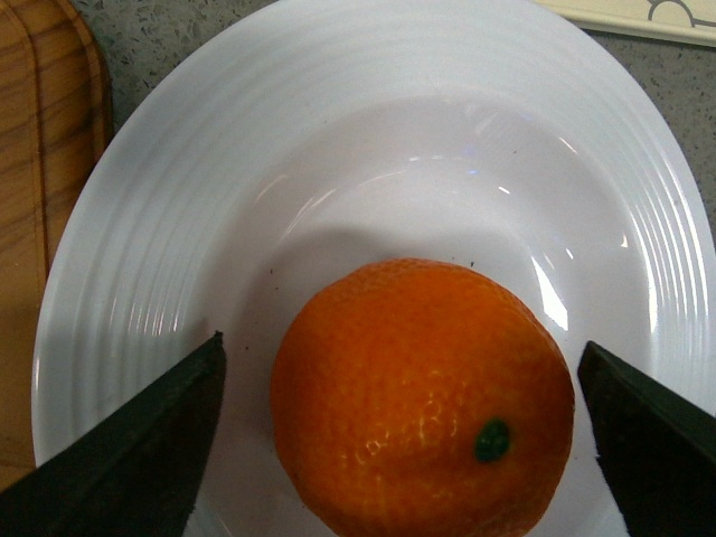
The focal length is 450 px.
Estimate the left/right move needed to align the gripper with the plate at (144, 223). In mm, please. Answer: Just about 58 millimetres to the left.
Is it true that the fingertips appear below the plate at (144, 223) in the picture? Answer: Yes.
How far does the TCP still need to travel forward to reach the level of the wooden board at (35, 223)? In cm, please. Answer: About 2.2 centimetres.
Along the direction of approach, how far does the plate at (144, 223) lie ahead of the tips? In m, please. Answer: That'd be 0.013 metres.
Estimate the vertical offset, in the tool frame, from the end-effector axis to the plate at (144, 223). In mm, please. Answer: The TCP, moving up or down in the gripper's own frame to center on the plate at (144, 223), needs to go 27 millimetres up.
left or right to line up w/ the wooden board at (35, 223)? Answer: Left.
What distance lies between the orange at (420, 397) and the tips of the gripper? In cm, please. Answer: About 1.9 centimetres from the orange at (420, 397).
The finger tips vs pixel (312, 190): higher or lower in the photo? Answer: In the photo, the finger tips appear lower than pixel (312, 190).
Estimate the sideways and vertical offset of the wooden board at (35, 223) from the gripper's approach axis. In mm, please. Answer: You'd move 89 millimetres to the left and 24 millimetres up.
